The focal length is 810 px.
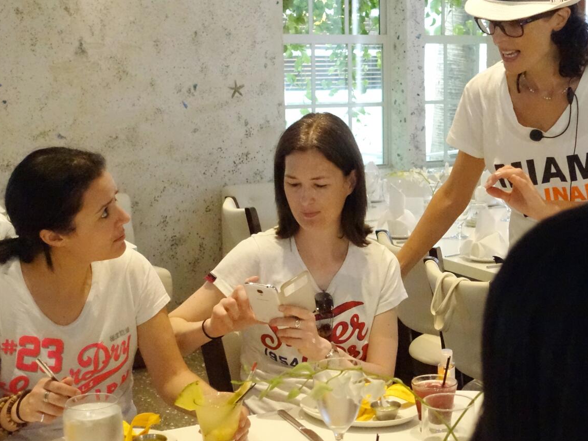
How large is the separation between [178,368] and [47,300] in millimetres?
370

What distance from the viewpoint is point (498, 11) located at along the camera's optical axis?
2.24 m

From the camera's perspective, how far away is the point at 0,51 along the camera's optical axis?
187 inches

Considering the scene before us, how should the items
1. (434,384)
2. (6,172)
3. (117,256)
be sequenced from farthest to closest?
1. (6,172)
2. (117,256)
3. (434,384)

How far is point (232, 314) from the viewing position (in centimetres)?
194

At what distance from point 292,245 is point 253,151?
3173 mm

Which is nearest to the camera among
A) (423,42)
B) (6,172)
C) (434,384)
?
(434,384)

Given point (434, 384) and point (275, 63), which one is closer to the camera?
point (434, 384)

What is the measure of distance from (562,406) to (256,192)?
460 centimetres

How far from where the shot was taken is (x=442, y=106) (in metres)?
6.17

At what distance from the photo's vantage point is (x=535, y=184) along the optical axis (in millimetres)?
2393

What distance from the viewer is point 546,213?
2113mm

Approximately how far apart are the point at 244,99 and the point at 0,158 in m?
1.55

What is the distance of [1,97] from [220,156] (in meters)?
1.37

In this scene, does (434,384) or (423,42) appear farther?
(423,42)

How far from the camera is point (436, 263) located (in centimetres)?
239

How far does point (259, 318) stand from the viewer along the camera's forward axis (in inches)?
72.1

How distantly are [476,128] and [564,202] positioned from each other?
0.38m

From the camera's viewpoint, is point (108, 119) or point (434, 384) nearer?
point (434, 384)

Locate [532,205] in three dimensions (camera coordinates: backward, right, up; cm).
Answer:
(-212, 63, 4)

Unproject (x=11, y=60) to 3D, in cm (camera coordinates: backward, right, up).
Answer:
(-479, -165, 93)

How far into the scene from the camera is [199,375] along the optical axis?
4.46 meters

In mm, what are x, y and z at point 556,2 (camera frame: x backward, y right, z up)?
(-2183, 715, 593)
